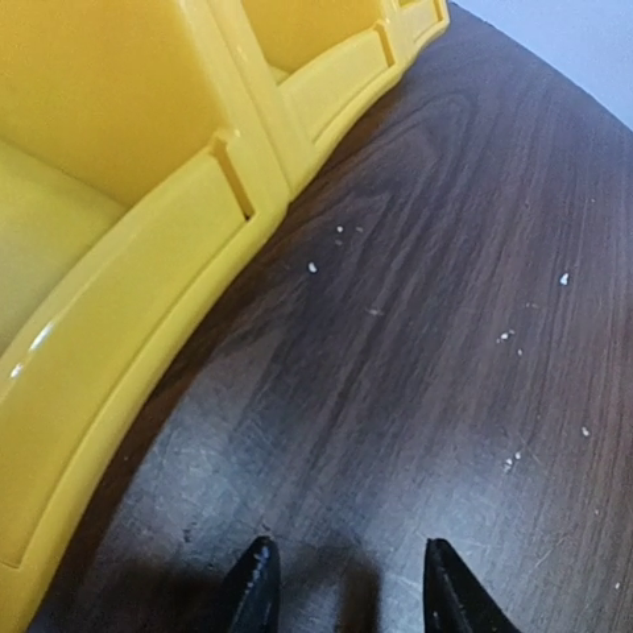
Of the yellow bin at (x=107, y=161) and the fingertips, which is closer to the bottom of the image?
The fingertips.

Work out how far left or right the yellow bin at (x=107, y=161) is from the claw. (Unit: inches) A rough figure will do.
left 3

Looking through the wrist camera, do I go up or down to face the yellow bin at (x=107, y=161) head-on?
up

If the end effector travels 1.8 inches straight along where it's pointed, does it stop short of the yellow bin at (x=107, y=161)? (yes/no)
Yes.

